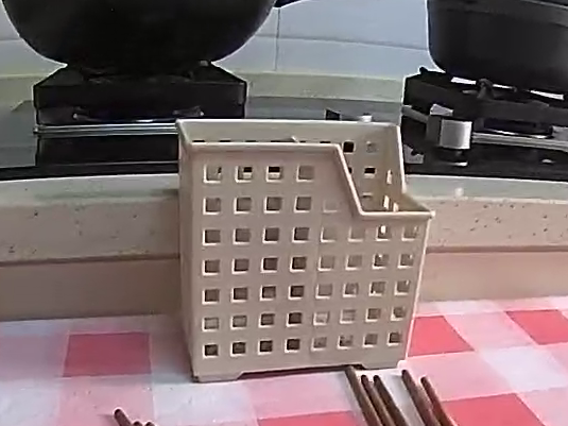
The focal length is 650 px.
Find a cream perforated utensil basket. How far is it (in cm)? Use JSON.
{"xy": [302, 225], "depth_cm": 35.8}
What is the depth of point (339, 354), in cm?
40.0
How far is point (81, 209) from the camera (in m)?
0.407
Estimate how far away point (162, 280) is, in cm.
46.6
